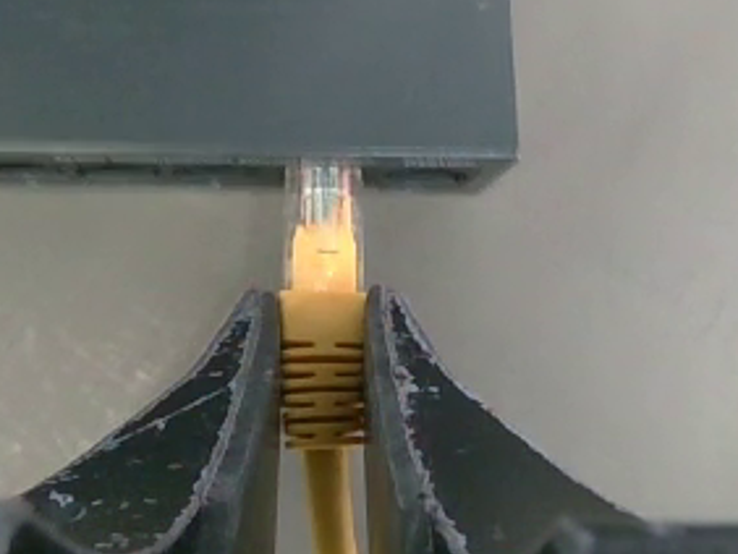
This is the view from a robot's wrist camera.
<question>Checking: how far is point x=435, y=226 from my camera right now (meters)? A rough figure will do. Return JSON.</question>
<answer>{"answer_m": 0.18}</answer>
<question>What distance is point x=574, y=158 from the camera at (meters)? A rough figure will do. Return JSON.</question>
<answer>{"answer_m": 0.18}</answer>
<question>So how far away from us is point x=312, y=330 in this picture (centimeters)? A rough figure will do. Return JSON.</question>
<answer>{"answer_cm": 14}</answer>
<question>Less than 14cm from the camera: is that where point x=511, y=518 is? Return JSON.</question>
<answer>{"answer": true}</answer>
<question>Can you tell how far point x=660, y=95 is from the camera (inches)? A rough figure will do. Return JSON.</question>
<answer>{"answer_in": 7}</answer>
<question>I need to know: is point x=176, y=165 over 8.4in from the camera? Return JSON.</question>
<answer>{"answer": false}</answer>
